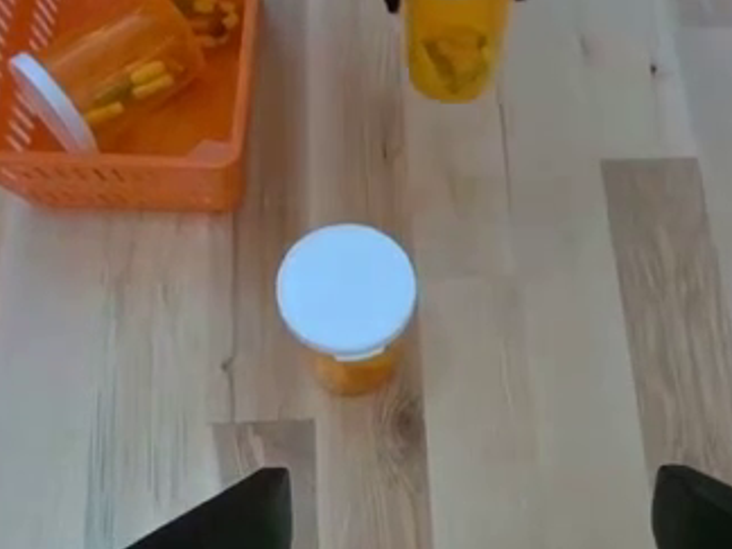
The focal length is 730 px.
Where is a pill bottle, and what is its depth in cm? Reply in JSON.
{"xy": [346, 272], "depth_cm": 24.0}
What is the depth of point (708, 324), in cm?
31.3
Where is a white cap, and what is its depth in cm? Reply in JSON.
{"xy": [50, 102], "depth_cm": 28.8}
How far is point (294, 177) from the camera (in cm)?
32.4
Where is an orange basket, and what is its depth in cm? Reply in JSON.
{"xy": [30, 1], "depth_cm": 31.1}
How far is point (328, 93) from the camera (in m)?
0.34
